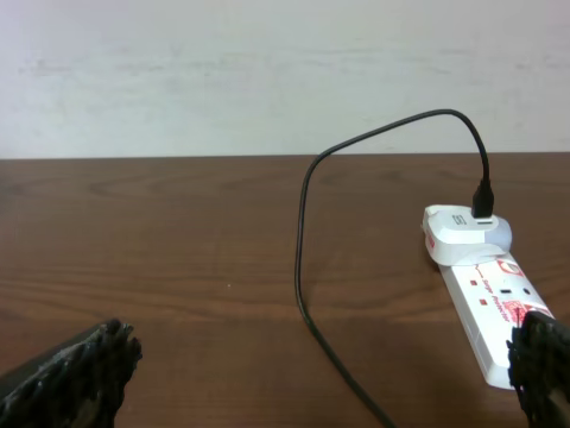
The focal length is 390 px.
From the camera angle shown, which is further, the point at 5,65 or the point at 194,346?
the point at 5,65

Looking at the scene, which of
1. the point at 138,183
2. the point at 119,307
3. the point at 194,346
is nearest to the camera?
the point at 194,346

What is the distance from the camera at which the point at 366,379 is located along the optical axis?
0.265 meters

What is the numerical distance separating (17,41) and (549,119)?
2.575 feet

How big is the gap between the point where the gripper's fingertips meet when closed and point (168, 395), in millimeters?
218

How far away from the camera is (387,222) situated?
42.7 cm

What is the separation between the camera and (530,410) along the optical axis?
8.4 cm

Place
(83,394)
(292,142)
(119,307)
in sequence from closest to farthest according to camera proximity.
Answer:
1. (83,394)
2. (119,307)
3. (292,142)

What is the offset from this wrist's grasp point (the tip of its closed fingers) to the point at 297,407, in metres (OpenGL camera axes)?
(0.001, -0.093, -0.159)

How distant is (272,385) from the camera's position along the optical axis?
269 millimetres

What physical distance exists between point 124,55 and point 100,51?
34mm

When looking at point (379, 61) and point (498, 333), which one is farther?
point (379, 61)

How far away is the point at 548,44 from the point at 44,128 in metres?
0.762

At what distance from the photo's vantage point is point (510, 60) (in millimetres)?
511

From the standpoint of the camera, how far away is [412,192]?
481mm

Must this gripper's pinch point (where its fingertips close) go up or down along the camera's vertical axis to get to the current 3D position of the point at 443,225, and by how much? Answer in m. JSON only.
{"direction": "up", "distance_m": 0.024}

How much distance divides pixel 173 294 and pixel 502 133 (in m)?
0.520

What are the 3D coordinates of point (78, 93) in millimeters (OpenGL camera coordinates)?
(-309, 182, -603)

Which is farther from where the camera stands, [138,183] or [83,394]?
[138,183]

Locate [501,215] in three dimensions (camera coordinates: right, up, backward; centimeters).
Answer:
(24.7, -0.2, -41.9)

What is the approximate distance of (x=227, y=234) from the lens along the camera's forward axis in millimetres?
435

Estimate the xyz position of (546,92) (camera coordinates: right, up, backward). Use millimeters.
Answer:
(382, 178, -528)

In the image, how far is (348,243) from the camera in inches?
15.80

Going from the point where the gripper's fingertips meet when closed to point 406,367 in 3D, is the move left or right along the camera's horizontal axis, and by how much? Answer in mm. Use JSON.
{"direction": "right", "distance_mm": 80}

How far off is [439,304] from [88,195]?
47.3cm

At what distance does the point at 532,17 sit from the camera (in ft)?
1.585

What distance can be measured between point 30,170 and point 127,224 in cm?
28.4
